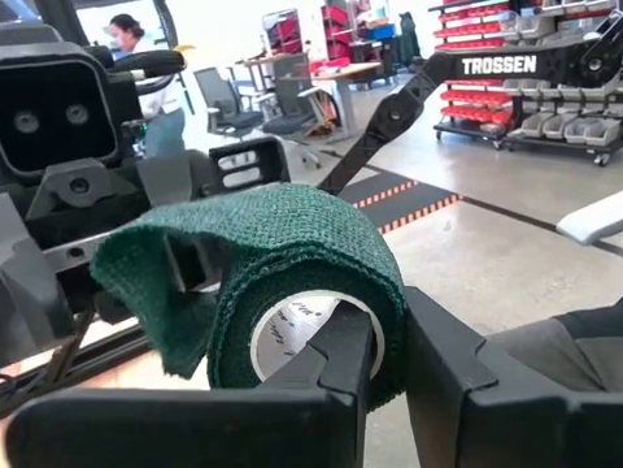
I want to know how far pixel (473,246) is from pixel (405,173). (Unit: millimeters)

1381

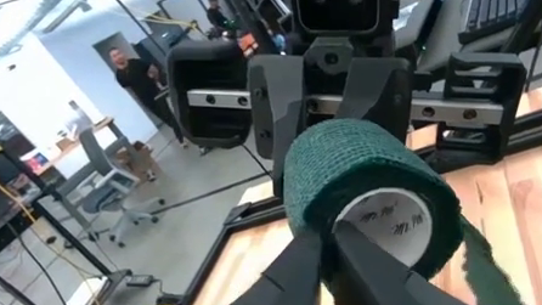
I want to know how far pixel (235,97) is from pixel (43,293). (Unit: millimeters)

3305

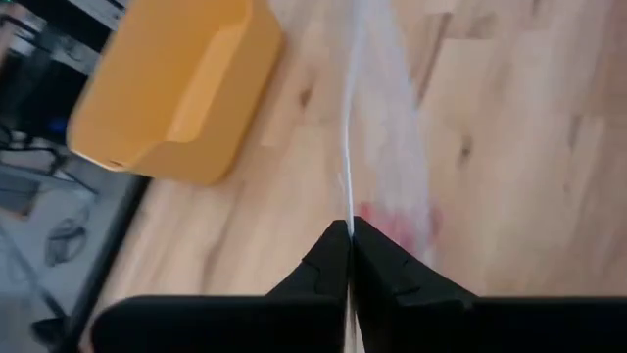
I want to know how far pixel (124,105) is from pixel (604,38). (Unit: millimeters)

512

